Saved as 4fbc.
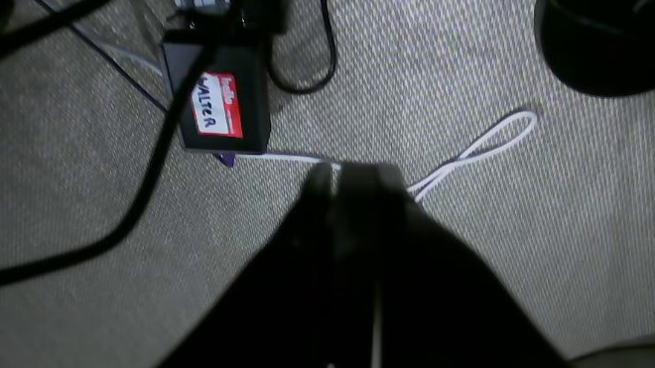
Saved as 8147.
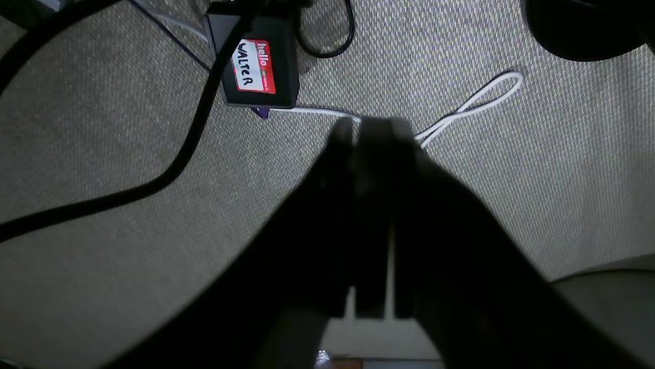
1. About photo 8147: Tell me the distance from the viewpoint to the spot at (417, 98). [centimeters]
71.0
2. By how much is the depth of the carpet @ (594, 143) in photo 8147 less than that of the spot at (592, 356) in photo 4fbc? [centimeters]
30.2
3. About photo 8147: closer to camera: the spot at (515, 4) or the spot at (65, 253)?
spot at (515, 4)
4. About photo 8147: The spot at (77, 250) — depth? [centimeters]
109.9
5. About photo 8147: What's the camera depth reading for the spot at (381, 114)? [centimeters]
73.9
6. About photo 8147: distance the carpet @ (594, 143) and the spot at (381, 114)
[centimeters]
37.8
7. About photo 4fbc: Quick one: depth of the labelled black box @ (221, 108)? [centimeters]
59.7
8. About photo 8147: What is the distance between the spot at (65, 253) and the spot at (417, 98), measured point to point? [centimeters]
88.8
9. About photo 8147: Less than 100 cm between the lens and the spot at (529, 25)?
Yes.
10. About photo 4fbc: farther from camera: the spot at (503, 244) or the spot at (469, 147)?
spot at (503, 244)
